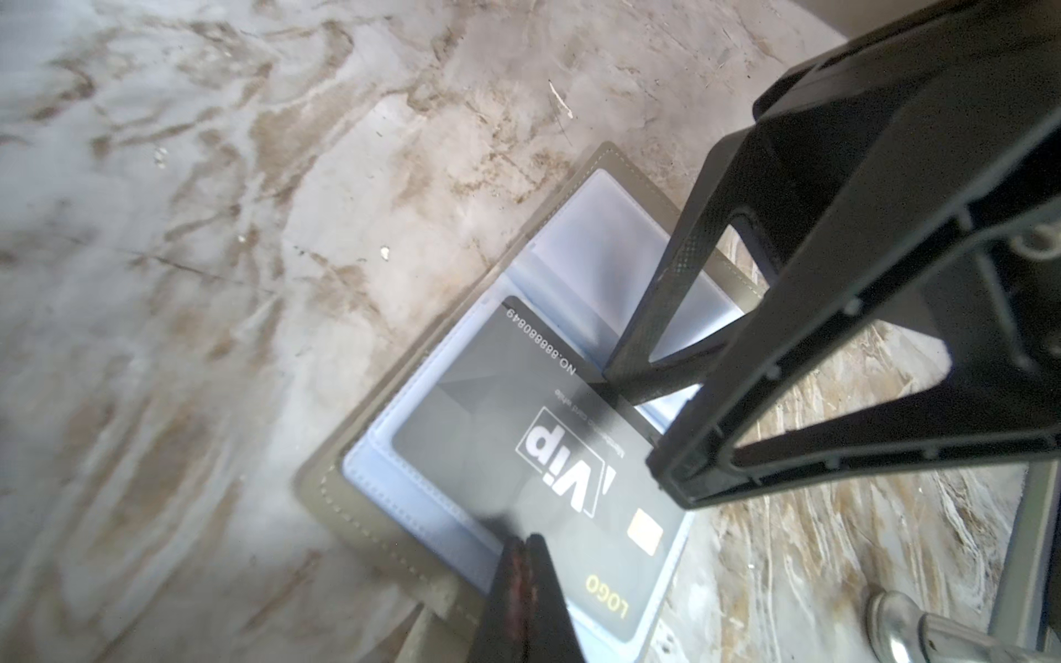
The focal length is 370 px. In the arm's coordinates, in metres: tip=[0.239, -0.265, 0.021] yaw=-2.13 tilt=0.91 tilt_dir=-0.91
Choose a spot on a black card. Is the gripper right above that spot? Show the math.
Black card: pixel (517, 438)
Going straight down, the gripper lands at: (511, 551)
Error right in the picture ≈ -0.003 m
Error up in the picture ≈ 0.027 m
Picture right, in the arm's axes = (cos(yaw), sin(yaw)) = (cos(-2.13), sin(-2.13)) = (-0.531, -0.848)
Picture up, in the arm's axes = (-sin(yaw), cos(yaw)) = (0.848, -0.531)
Move = error right · picture right + error up · picture up = -0.003 · (-0.531, -0.848) + 0.027 · (0.848, -0.531) = (0.024, -0.012) m
Target = tip + move = (0.239, -0.265) + (0.024, -0.012) = (0.263, -0.277) m
Length of the move = √(0.024² + (-0.012)²) = 0.027 m
Lined up (within 0.02 m)? 0.027 ≥ 0.02, so no
